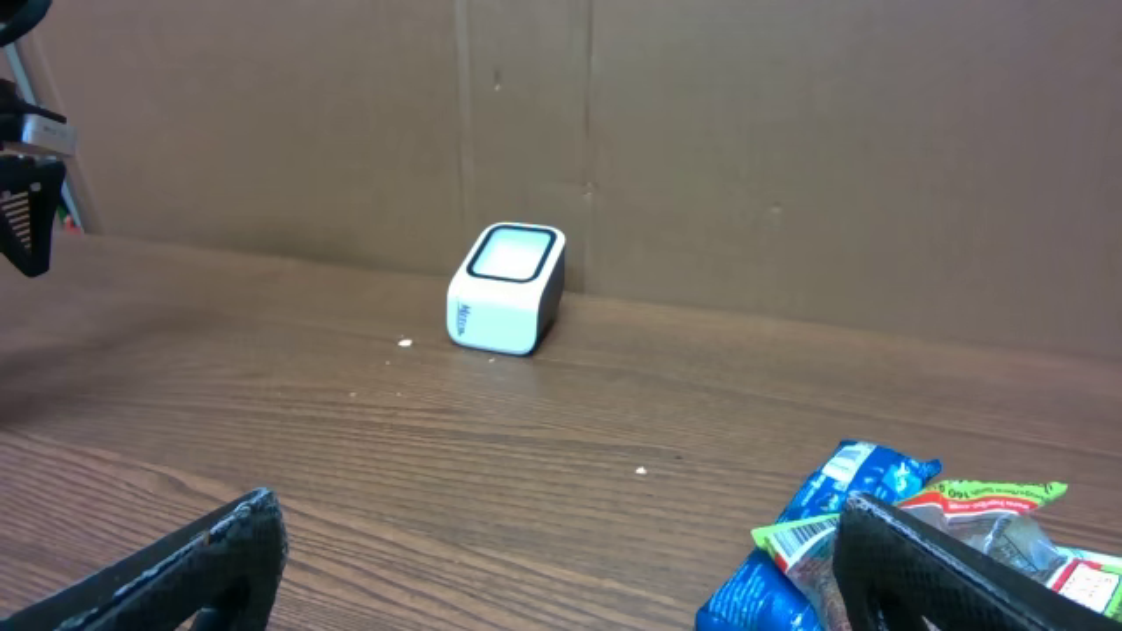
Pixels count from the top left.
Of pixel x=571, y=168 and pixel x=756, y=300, pixel x=756, y=300 is lower.
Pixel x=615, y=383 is 0.0 inches above the table.
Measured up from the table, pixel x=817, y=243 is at 3.3 inches.
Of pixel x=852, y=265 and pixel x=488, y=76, pixel x=488, y=76 is higher.
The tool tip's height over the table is 7.4 inches.
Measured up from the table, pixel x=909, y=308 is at 1.0 inches.
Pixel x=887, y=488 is 1.0 inches above the table.
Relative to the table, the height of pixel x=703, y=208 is 4.3 inches.
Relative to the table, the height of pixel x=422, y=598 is 0.0 inches.
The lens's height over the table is 10.2 inches.
